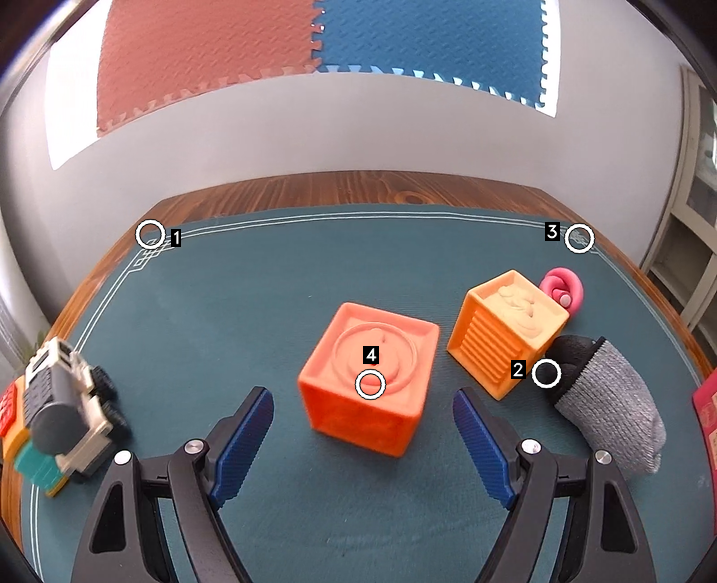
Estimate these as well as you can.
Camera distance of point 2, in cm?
17.5
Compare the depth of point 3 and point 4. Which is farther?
point 3
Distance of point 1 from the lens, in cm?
34.4
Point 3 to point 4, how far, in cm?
48.9
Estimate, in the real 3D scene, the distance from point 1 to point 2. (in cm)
54.9
